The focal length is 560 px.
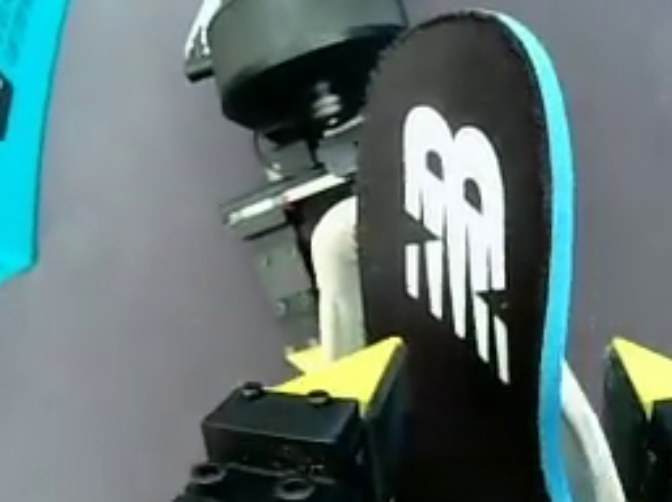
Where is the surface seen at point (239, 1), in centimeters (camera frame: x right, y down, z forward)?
(-3.3, -7.2, 15.3)

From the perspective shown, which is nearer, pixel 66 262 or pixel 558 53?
pixel 558 53

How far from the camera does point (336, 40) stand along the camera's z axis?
145 mm

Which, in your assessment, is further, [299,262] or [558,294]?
[299,262]

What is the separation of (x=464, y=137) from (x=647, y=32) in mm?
239

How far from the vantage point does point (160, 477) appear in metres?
0.278

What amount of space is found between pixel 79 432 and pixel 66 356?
48mm

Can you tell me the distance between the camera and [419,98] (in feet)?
0.420

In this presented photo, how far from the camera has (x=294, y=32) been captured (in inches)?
5.76

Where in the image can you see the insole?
(466, 281)

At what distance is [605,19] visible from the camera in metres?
0.282

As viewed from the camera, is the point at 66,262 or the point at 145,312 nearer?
the point at 145,312

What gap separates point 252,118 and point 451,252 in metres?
0.091

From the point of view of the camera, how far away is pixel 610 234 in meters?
0.242

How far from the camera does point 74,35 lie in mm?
446

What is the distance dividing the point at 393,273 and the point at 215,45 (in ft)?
0.289

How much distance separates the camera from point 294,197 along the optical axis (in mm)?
227

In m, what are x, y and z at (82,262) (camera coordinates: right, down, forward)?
(-0.171, 0.016, 0.344)
